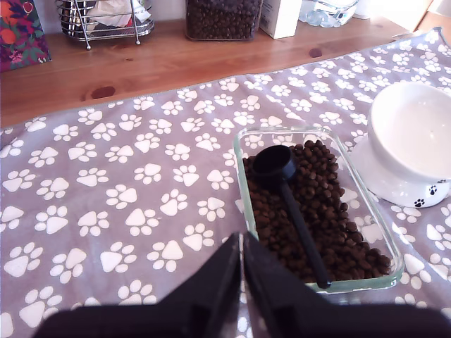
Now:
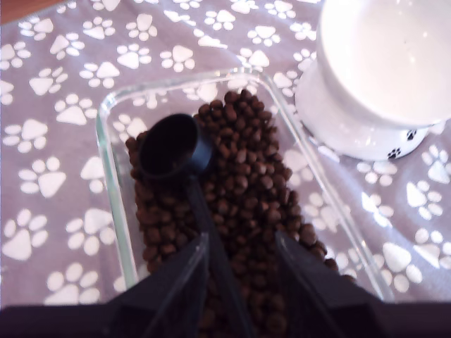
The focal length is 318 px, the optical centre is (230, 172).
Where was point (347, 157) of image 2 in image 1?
[384, 200]
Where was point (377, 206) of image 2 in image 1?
[403, 234]
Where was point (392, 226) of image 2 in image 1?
[413, 247]
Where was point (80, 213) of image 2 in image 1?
[205, 198]
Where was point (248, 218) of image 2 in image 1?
[313, 213]
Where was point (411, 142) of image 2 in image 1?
[433, 197]
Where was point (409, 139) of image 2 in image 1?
[431, 193]
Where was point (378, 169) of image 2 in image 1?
[407, 212]
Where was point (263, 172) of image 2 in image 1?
[325, 186]
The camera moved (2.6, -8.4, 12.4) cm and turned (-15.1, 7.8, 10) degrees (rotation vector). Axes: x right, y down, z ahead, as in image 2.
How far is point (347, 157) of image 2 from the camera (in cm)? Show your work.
In image 1: (384, 200)
Lens distortion: small
With the camera's turn undone = (384, 200) rotated by (15.1, -7.8, -10) degrees = (331, 94)
Disparity in y = 94 - 157 = -63 px
Pixels from centre = 94 - 172 = -78 px
Depth = (focal length * move down - pixels from centre * move ahead) / disparity = (318 * (-8.4) - (-78) * 12.4) / (-63) = (-2671.2 - (-967.2)) / (-63) = -1704 / (-63) = 27.0 cm
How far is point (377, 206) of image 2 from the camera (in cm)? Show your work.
In image 1: (403, 234)
Lens distortion: small
With the camera's turn undone = (403, 234) rotated by (15.1, -7.8, -10) degrees = (350, 123)
Disparity in y = 123 - 206 = -83 px
Pixels from centre = 123 - 172 = -49 px
Depth = (focal length * move down - pixels from centre * move ahead) / disparity = (318 * (-8.4) - (-49) * 12.4) / (-83) = (-2671.2 - (-607.6)) / (-83) = -2063.6 / (-83) = 24.9 cm
